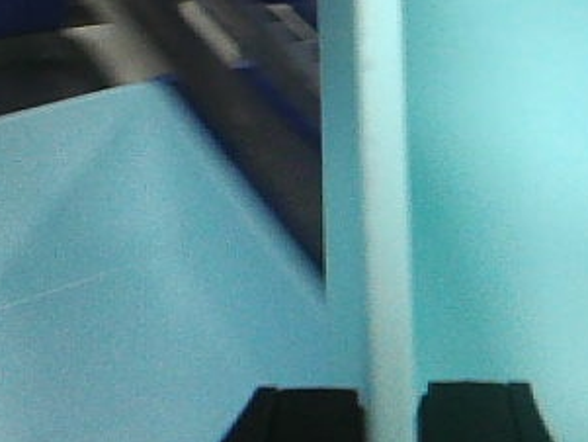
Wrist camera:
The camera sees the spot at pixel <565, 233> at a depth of 7.6 inches.
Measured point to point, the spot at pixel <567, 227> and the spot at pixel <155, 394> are 12.2 inches apart.
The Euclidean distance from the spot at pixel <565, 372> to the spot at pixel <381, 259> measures 3.7 inches.
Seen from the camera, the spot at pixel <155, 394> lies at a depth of 18.4 inches.
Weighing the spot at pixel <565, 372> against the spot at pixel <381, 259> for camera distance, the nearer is the spot at pixel <381, 259>.
